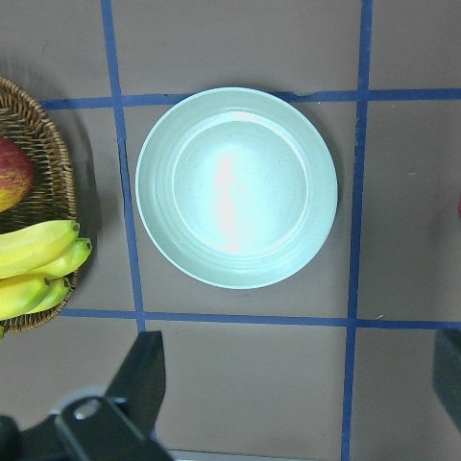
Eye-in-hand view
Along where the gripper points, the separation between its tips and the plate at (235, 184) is 30 centimetres.
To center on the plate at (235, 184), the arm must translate left.
